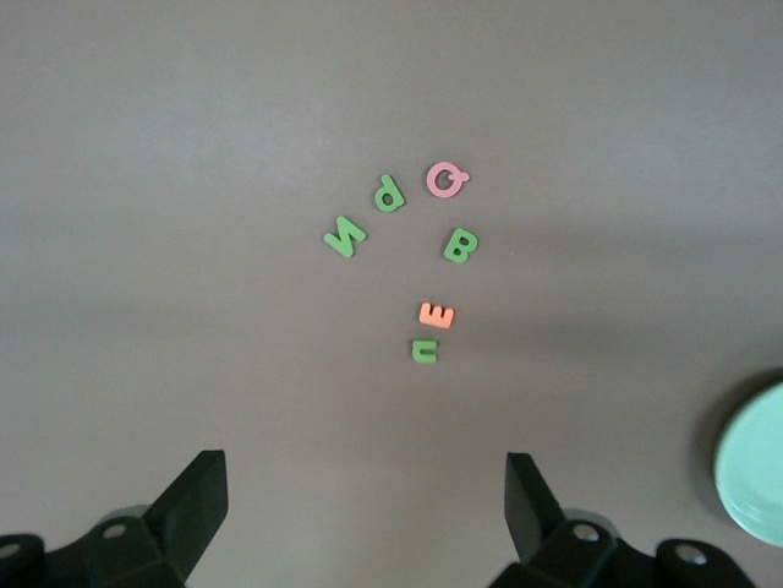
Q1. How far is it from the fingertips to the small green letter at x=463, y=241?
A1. around 32.8 centimetres

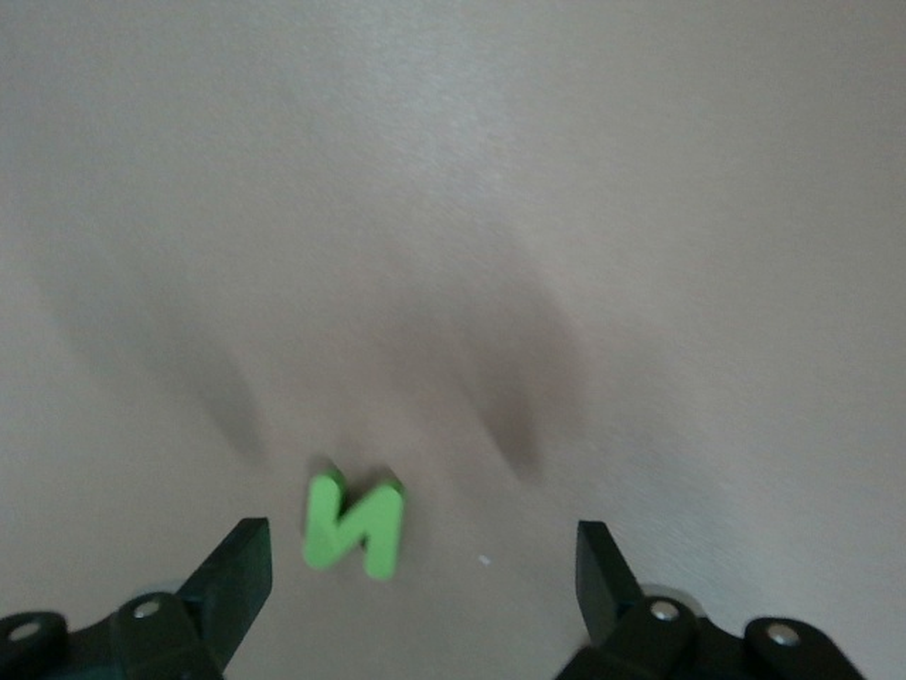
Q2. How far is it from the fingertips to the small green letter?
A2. around 2.2 centimetres

